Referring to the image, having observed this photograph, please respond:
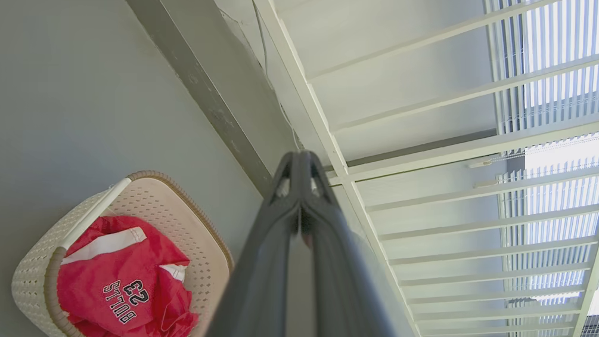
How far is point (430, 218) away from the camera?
1175 millimetres

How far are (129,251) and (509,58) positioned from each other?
39.32 inches

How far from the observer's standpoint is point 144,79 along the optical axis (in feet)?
1.959

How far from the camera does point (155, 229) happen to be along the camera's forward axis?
50.5cm

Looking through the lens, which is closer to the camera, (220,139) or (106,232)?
(106,232)

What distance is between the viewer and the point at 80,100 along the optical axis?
18.24 inches

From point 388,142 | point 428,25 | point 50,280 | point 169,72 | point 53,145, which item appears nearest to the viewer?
point 50,280

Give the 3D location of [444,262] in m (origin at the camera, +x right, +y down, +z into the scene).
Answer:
(0.633, 0.408, 1.323)

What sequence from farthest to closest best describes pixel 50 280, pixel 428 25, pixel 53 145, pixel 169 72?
1. pixel 428 25
2. pixel 169 72
3. pixel 53 145
4. pixel 50 280

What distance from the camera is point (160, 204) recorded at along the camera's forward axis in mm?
474

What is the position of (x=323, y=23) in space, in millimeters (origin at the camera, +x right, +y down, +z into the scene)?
(80, -474, 921)

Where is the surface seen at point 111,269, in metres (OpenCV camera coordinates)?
(-0.259, 0.140, 0.398)

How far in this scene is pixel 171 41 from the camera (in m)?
0.636

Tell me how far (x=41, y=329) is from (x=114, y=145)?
0.292 meters

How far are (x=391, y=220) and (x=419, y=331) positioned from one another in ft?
2.811

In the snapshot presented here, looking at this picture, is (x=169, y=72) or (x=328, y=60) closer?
(x=169, y=72)

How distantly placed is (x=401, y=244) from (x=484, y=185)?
1.364ft

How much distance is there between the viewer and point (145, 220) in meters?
0.492

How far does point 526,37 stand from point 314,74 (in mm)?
565

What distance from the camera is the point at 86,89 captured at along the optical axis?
0.475 meters

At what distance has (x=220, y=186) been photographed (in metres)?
0.767

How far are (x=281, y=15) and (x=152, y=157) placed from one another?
0.457m

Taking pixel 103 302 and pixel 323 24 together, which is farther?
pixel 323 24
